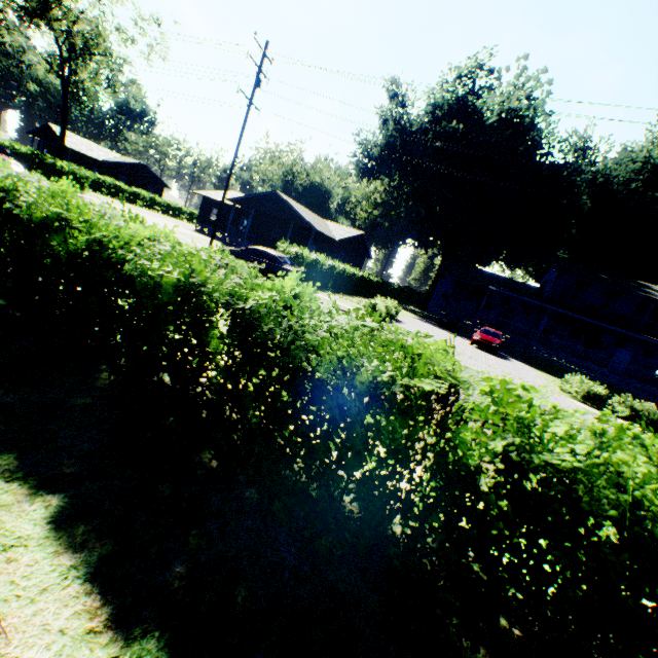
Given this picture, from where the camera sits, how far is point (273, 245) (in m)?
38.4

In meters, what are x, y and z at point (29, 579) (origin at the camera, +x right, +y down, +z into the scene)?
(-1.65, 1.38, 1.81)

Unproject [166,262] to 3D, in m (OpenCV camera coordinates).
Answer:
(-1.66, -0.68, 3.35)

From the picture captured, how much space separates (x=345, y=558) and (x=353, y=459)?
1027mm

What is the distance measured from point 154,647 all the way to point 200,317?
2.13 metres

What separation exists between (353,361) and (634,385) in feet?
110

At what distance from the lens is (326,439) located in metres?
2.46

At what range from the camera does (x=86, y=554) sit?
2.03 metres

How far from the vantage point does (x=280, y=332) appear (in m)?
2.47

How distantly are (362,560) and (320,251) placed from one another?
3481cm

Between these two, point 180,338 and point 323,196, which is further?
point 323,196

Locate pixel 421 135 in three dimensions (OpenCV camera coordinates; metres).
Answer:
(12.91, -27.19, 46.16)

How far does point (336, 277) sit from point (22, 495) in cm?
2802

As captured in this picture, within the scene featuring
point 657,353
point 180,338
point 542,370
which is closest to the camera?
point 180,338

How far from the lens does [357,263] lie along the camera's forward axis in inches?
1678

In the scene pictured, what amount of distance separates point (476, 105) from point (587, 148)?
19.3 meters

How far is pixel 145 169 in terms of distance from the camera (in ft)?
182

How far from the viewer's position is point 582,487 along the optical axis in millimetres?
1850

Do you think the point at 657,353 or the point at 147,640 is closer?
the point at 147,640

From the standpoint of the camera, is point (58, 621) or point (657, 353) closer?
point (58, 621)

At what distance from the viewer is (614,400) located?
15.4 m

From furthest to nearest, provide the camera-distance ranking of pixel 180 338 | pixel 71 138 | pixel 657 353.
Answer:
pixel 71 138
pixel 657 353
pixel 180 338

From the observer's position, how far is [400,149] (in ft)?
168
